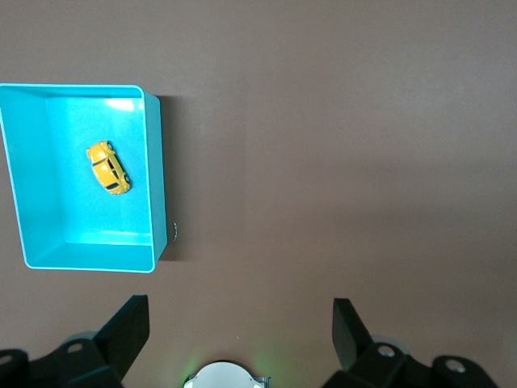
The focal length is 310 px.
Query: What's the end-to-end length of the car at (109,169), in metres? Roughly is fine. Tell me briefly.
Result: The maximum extent of the car at (109,169) is roughly 0.10 metres.
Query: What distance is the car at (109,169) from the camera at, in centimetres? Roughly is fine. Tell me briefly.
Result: Relative to the camera, the car at (109,169) sits at a depth of 59 centimetres.
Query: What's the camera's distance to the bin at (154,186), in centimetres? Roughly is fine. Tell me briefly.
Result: Looking through the camera, the bin at (154,186) is about 56 centimetres away.
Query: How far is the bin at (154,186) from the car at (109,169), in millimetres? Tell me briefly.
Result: The estimated distance from the car at (109,169) to the bin at (154,186) is 105 millimetres.
